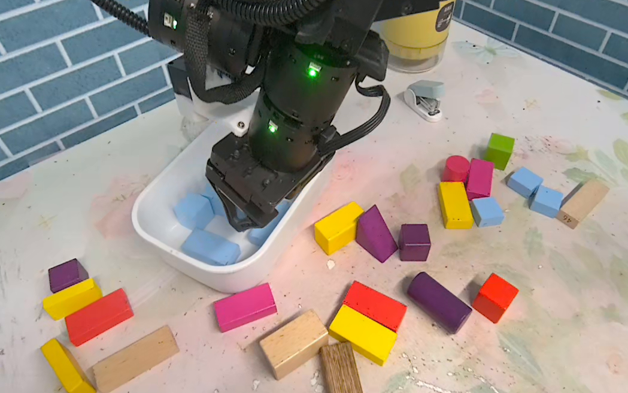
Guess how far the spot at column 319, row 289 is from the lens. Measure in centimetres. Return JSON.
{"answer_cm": 42.6}
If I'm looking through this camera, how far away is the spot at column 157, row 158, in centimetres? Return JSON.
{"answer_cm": 56.8}
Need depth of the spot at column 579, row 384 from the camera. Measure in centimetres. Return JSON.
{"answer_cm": 35.7}
